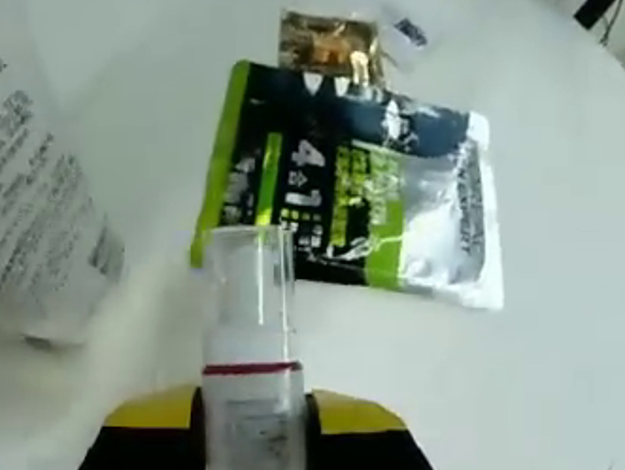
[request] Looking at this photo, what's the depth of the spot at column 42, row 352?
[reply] ~5.4in.
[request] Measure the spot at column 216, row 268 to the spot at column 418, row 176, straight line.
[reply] ~5.3in.
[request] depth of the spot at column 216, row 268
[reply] ~4.4in.
